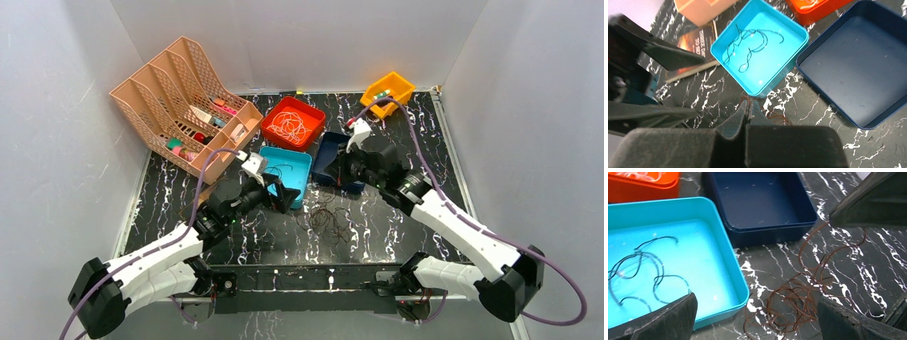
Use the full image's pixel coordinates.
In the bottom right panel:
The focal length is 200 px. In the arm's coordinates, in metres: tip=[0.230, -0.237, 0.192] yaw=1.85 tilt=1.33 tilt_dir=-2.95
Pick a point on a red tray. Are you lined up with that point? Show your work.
Red tray: at (618, 186)
Where the gripper would land if lowered straight down: (715, 335)
Gap right in the picture ≈ -0.168 m
Gap up in the picture ≈ 0.196 m
Picture right, in the arm's axes = (cos(yaw), sin(yaw)) = (cos(1.85), sin(1.85)) = (-0.276, 0.961)
Picture up, in the arm's axes = (-sin(yaw), cos(yaw)) = (-0.961, -0.276)
Move = gap right × picture right + gap up × picture up = -0.168 × (-0.276, 0.961) + 0.196 × (-0.961, -0.276) = (-0.142, -0.216) m
New position = tip + move = (0.230, -0.237) + (-0.142, -0.216) = (0.088, -0.453) m
Distance to move = √((-0.142)² + (-0.216)²) = 0.258 m
Lined up (within 0.02 m)? 0.258 ≥ 0.02, so no
